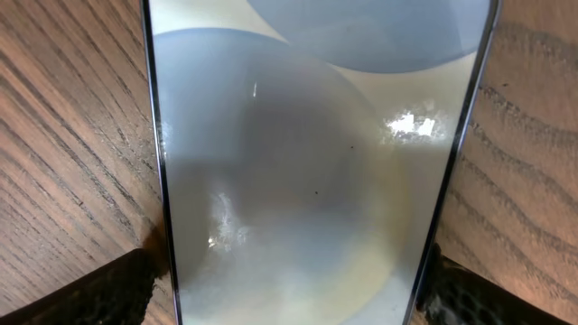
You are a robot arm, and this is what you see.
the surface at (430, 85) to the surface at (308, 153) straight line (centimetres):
3
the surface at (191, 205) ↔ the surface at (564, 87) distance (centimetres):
10
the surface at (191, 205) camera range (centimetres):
8
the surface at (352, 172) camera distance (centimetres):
8
